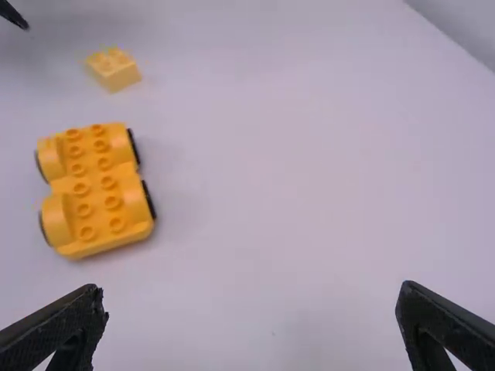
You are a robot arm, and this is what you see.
Please say distance from gripper finger tip until the lighter yellow block at (114, 69).
1. 0.24m 2. 1.89m 3. 0.95m 4. 0.48m
Answer: 1.
